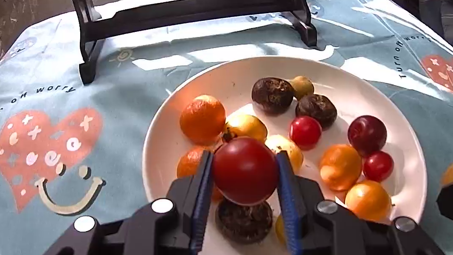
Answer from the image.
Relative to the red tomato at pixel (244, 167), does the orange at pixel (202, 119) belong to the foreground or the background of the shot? The background.
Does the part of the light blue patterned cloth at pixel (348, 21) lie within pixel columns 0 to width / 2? No.
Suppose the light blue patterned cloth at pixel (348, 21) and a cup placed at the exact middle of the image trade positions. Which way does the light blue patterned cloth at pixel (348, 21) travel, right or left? Left.
